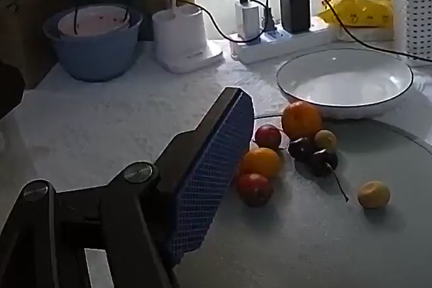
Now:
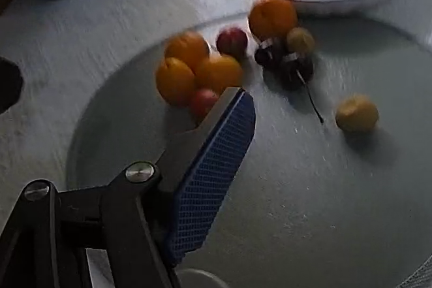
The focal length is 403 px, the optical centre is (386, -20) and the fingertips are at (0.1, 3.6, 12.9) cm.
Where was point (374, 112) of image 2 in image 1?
[387, 193]
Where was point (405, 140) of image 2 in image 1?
[410, 213]
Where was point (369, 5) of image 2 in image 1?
[378, 112]
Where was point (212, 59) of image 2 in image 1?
[252, 150]
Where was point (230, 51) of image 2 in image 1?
[267, 145]
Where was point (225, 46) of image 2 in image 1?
[263, 140]
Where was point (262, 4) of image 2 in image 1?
[293, 109]
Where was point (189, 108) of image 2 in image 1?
[235, 187]
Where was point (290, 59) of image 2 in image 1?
[318, 153]
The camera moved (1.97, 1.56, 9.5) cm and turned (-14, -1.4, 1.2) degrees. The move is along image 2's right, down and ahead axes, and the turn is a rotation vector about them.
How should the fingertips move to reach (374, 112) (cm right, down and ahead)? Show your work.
Match in image 1: (387, 193)
Lens distortion: too large to triangulate
Depth by eye: about 25.5 cm
Right of the camera: about -0.8 cm
Down from the camera: about 8.7 cm
From the fingertips = (right, down, depth) - fingertips = (-0.8, 8.7, 25.5) - (0.1, 3.6, 12.9) = (-0.9, 5.1, 12.6) cm
Between the fingers? no
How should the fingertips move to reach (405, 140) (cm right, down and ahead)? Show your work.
Match in image 1: (410, 213)
Lens distortion: too large to triangulate
Depth by eye: about 25.4 cm
Right of the camera: about 1.3 cm
Down from the camera: about 10.6 cm
From the fingertips = (right, down, depth) - fingertips = (1.3, 10.6, 25.4) - (0.1, 3.6, 12.9) = (1.2, 7.0, 12.5) cm
Between the fingers? no
